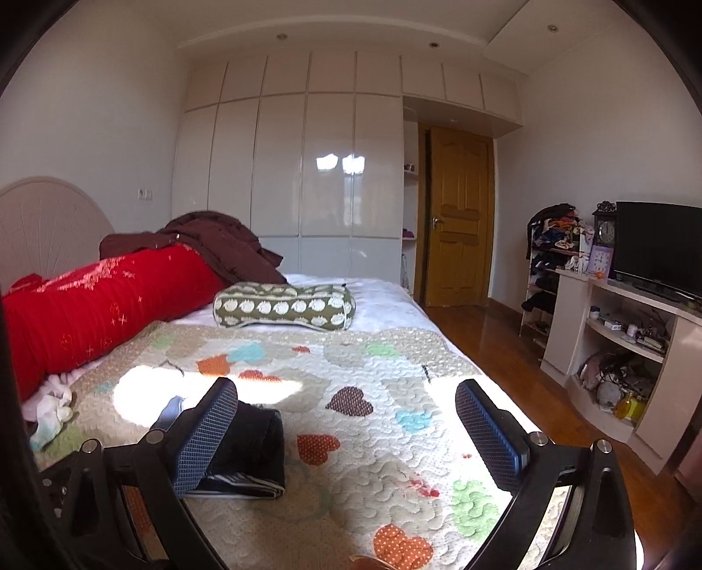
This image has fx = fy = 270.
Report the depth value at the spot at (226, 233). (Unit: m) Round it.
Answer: 1.0 metres
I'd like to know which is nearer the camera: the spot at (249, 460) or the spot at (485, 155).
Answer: the spot at (249, 460)
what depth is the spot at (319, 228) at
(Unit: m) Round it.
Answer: 2.1 metres
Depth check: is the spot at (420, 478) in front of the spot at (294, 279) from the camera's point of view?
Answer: yes
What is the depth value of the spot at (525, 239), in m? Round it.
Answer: 2.2 metres
